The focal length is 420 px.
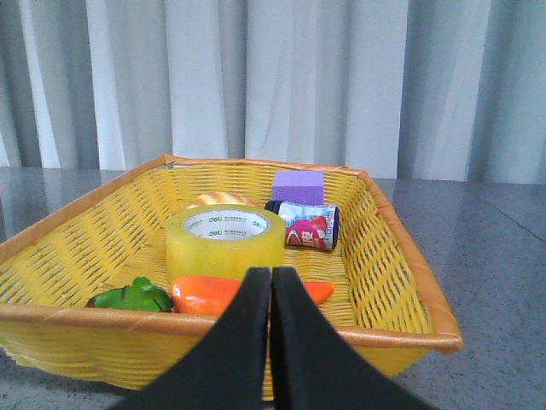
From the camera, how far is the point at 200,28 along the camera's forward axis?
2.122ft

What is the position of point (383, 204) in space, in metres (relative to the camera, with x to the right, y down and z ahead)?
(0.112, 0.009, 0.417)

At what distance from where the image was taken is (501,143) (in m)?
0.731

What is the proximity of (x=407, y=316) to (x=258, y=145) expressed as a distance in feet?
1.659

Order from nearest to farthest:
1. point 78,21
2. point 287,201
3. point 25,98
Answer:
point 287,201
point 78,21
point 25,98

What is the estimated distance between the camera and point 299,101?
2.278 ft

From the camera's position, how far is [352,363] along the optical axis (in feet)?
0.229

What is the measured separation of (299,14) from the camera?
64.3 centimetres

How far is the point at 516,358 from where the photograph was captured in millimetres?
306

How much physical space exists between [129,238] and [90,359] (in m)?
0.200

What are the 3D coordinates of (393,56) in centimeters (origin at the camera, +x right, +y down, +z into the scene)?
(19.7, -22.1, 67.5)

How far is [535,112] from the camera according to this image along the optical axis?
0.686 metres

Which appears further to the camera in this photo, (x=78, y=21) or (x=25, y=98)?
(x=25, y=98)

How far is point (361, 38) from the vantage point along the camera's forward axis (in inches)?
26.17

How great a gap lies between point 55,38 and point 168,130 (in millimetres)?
231

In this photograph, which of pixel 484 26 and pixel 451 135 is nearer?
pixel 484 26

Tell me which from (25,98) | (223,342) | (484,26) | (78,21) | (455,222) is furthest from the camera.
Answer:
(25,98)

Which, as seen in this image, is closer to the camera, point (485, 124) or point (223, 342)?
point (223, 342)

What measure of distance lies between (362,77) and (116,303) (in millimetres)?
553

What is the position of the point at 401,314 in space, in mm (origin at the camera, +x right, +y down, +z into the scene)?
(83, 75, 266)

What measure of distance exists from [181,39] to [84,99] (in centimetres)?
22.3

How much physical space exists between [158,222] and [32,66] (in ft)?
1.341

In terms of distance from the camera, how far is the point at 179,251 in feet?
1.145
